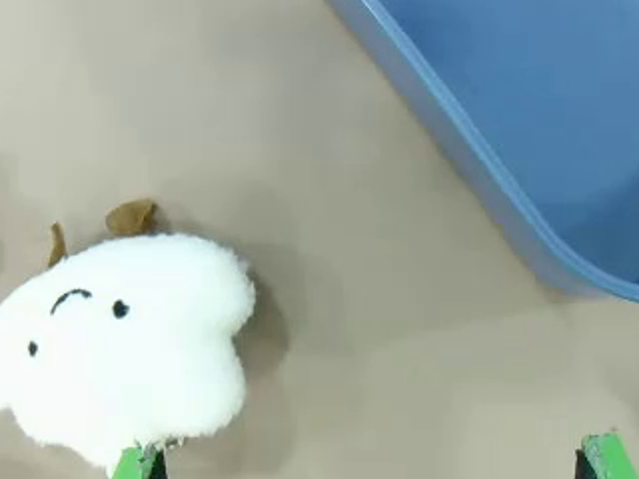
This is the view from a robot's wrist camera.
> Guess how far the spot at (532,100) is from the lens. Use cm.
About 24.0cm
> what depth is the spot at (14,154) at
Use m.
About 0.281m
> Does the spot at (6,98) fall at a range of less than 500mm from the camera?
Yes
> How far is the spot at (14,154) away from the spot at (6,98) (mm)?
About 26mm
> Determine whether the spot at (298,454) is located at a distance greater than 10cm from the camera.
Yes
